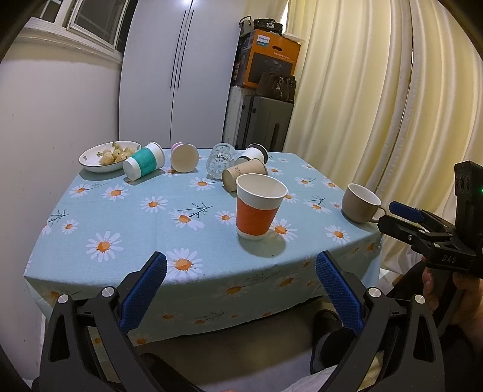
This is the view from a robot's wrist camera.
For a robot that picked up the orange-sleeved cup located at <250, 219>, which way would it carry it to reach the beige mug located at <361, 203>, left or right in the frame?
right

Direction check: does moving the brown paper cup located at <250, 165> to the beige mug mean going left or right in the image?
right

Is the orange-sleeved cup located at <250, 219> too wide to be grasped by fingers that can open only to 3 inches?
no

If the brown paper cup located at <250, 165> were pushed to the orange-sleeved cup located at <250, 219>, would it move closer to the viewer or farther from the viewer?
closer

